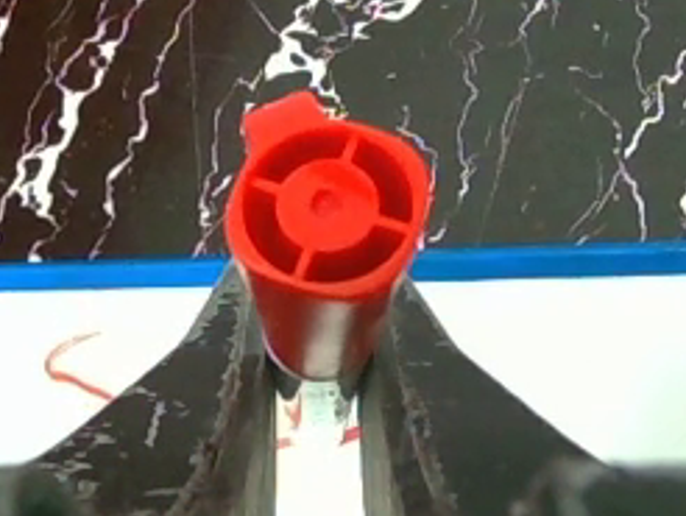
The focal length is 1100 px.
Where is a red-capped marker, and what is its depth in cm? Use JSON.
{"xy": [327, 213], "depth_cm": 8.2}
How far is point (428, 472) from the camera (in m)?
0.076
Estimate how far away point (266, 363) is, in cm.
11.1
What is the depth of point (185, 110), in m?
0.460
